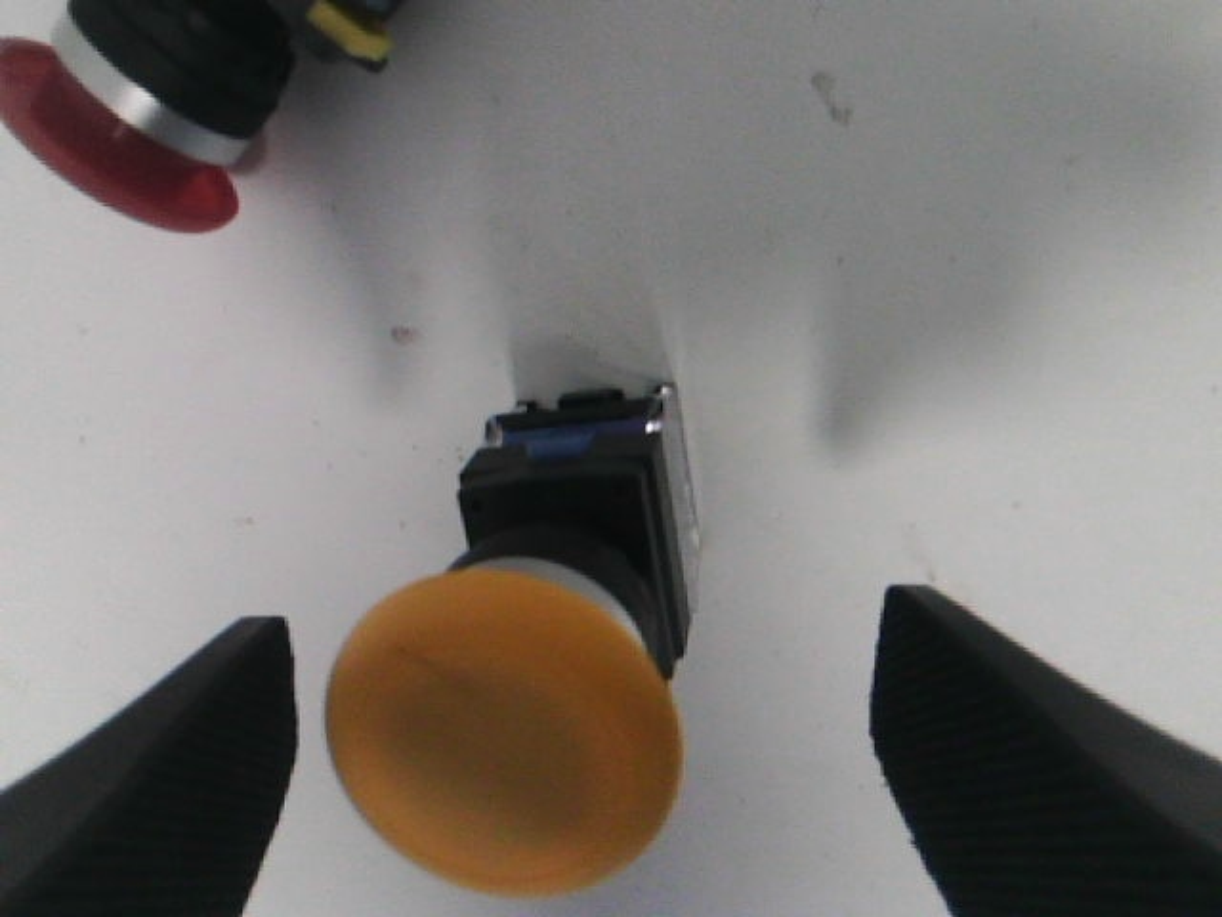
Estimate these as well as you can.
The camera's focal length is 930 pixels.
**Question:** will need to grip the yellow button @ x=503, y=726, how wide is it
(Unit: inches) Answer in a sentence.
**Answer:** Side to side, the width of the yellow button @ x=503, y=726 is about 1.5 inches.

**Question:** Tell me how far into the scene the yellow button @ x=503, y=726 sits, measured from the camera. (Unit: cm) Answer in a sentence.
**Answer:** The distance from the camera to the yellow button @ x=503, y=726 is 9.7 centimeters.

